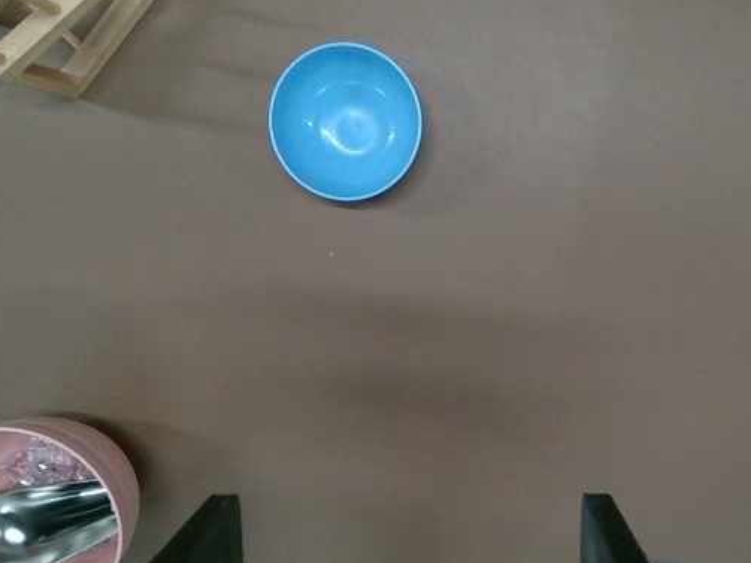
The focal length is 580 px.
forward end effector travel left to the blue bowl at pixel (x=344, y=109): 39.0 cm
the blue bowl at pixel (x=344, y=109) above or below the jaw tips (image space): above
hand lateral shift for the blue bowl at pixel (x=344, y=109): 8.8 cm left
